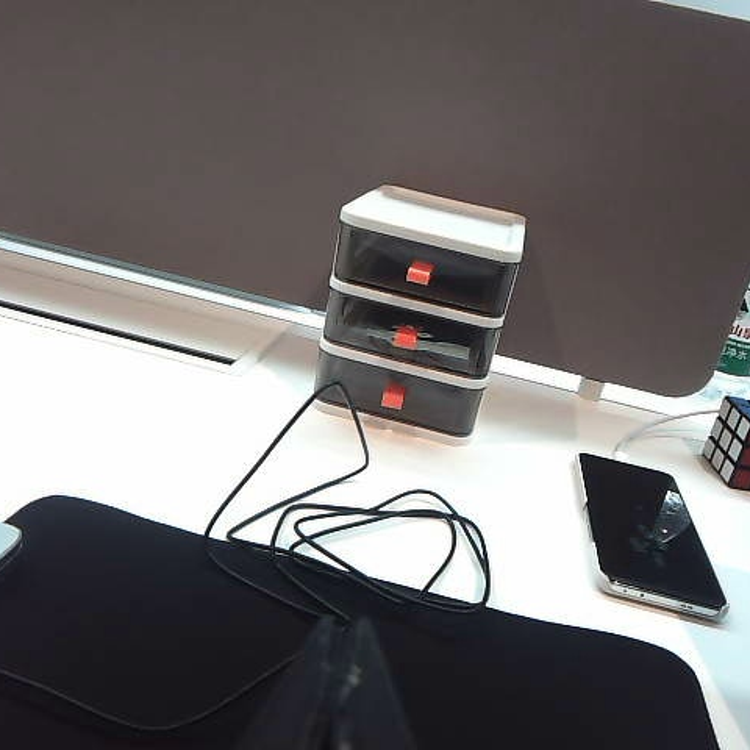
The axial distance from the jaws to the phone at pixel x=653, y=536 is 11.0 inches.
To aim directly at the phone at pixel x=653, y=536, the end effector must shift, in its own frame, down.
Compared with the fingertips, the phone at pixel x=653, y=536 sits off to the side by 6.2 inches to the right.
